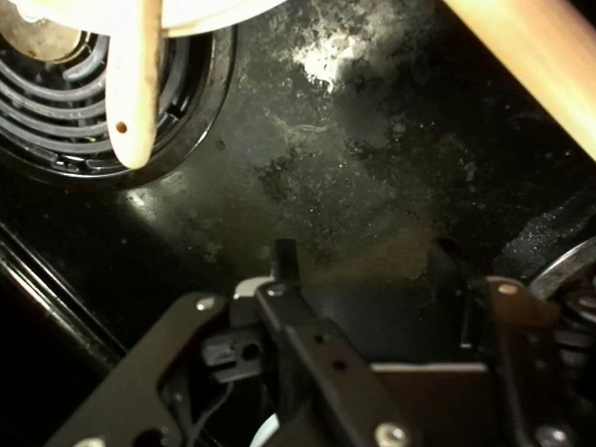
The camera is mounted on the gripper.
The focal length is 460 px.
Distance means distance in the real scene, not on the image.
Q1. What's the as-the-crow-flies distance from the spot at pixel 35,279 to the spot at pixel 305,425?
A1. The distance is about 0.357 meters.

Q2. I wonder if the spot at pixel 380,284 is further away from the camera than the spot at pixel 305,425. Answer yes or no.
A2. Yes

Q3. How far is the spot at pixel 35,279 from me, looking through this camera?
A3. Roughly 0.365 meters from the viewpoint.

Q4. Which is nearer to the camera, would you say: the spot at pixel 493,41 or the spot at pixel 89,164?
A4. Looks like the spot at pixel 493,41.

